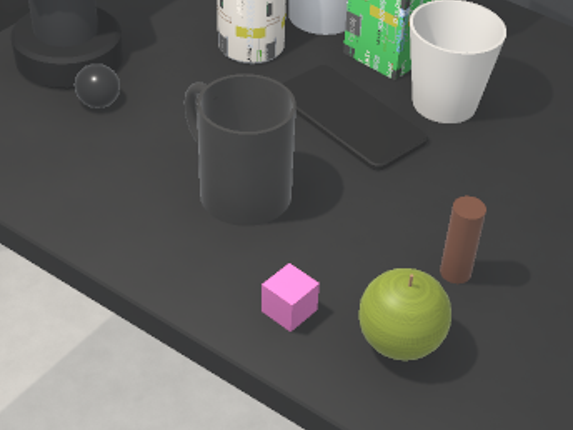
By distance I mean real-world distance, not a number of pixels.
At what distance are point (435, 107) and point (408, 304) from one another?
28.9 cm

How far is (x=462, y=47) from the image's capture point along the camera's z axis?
38.05 inches

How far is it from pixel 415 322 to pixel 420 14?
351mm

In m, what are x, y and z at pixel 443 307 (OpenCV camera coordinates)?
(0.112, 0.066, 0.716)

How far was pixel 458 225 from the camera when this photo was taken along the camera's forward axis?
2.500 ft

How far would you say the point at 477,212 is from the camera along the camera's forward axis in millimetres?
759

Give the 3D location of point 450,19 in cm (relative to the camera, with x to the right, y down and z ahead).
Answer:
(15.6, -18.6, 95.3)

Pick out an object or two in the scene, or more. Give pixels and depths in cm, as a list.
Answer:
- ball (97, 85): 92.0 cm
- block (290, 297): 74.7 cm
- cylinder (462, 239): 76.9 cm

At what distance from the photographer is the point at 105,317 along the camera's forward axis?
195.0 centimetres

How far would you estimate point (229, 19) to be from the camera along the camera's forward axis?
97.6 centimetres

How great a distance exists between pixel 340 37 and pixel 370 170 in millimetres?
209

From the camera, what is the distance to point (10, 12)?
6.524ft

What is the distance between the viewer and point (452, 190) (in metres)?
0.883

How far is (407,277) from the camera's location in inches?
28.42
